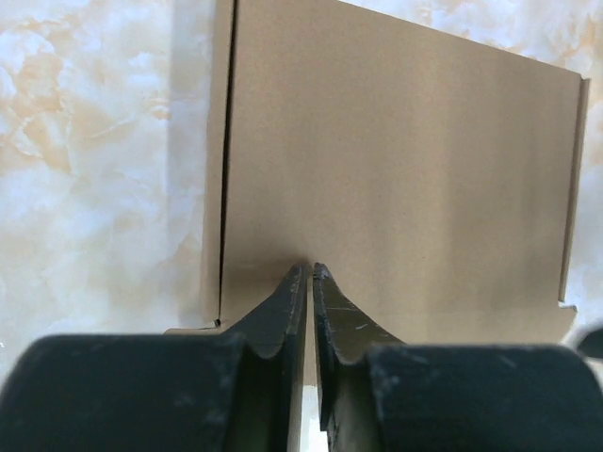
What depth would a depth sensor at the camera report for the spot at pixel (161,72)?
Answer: 154mm.
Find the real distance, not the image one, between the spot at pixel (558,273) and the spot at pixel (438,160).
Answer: 119mm.
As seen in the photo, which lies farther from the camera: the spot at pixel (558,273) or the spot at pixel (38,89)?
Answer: The spot at pixel (558,273).
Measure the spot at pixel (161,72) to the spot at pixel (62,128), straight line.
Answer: 45mm.
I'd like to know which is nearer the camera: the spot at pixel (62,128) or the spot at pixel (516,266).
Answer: The spot at pixel (62,128).
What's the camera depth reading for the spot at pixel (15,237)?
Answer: 141mm.
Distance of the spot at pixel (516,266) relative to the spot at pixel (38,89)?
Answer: 249mm.
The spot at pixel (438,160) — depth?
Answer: 186mm.
